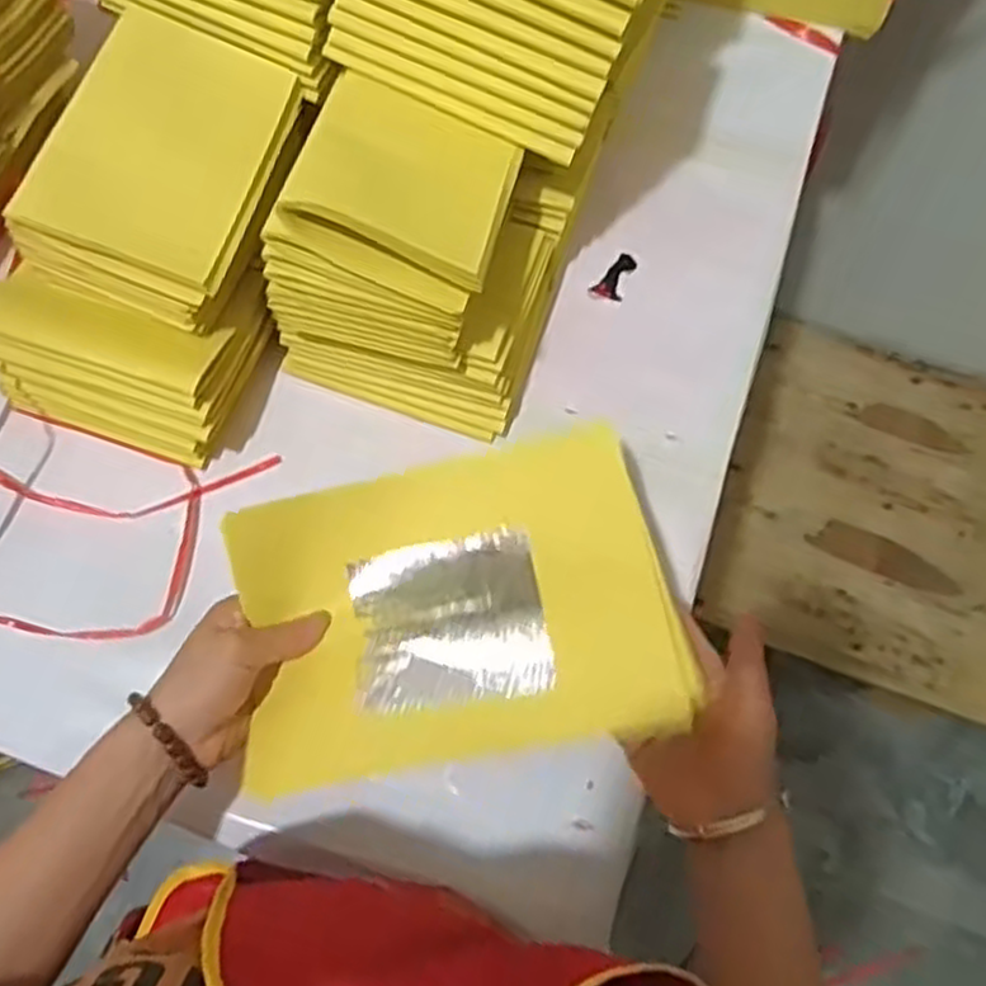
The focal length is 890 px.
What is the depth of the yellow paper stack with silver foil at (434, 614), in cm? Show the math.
Edge pixels: (244, 755), (703, 680)
Actual span ~ 25.1 cm
Span in pixels = sqrt((703 - 244)**2 + (755 - 680)**2) = 465 px
Distance = focal length * actual span / span in pixels = 890 * 25.1 / 465 = 48.0 cm
